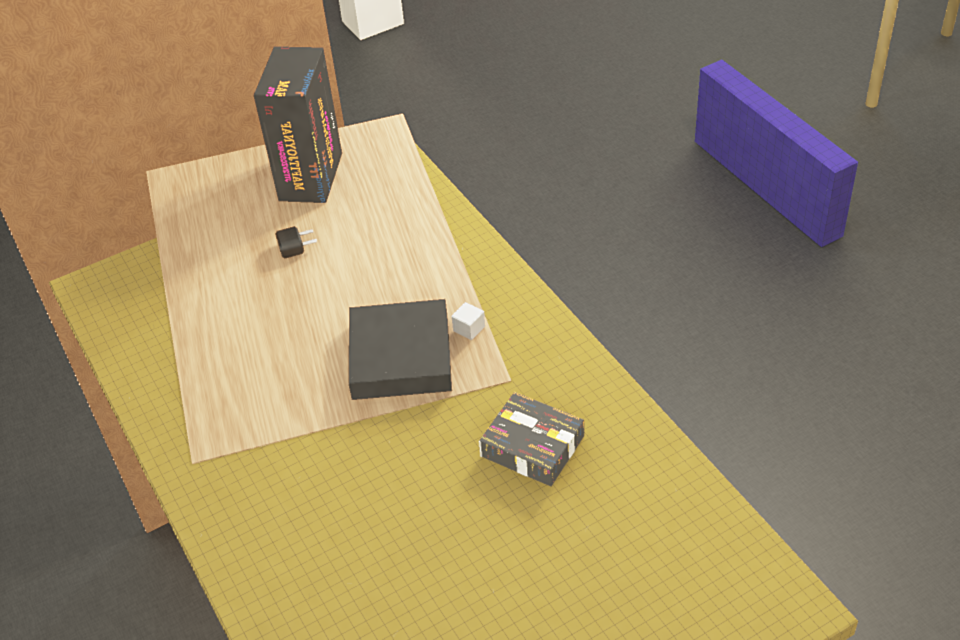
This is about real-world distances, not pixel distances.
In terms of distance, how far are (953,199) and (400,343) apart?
1.859 meters

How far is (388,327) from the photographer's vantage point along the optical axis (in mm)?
1398

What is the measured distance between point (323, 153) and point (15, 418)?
50.57 inches

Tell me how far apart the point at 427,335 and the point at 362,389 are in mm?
96

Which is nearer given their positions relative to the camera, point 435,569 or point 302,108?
point 435,569

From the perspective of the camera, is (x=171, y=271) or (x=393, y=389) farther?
(x=171, y=271)

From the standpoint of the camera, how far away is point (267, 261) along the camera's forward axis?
1.528 m

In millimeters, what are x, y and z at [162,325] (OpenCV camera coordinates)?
(-373, 6, 1466)

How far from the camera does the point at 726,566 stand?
3.920 ft

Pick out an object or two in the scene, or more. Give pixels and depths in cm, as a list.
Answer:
- charger (292, 241): 151.5 cm

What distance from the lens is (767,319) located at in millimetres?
2591

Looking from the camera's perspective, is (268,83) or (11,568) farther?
(11,568)

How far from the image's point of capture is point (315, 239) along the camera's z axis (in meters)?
1.529

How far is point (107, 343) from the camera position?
1451 millimetres

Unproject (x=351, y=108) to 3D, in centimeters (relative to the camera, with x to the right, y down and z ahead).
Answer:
(-32.8, -53.9, 318.3)

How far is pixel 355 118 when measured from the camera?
3153 millimetres

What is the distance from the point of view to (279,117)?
150.3 cm

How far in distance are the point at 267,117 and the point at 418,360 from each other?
14.73 inches
